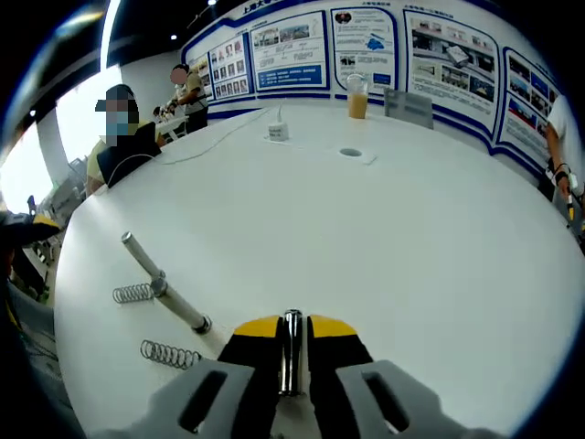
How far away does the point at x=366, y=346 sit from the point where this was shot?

10.2 cm.

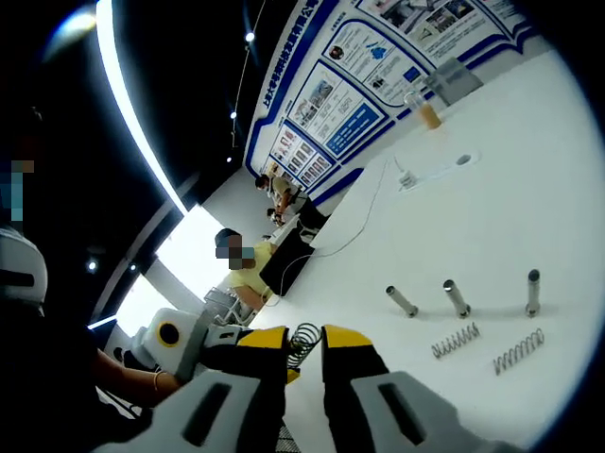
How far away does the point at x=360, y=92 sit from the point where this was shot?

175.7 cm.

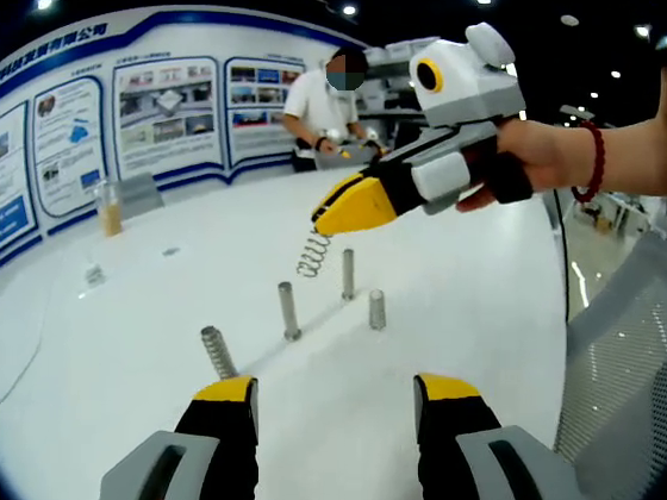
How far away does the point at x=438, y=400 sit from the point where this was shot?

7.8 cm.

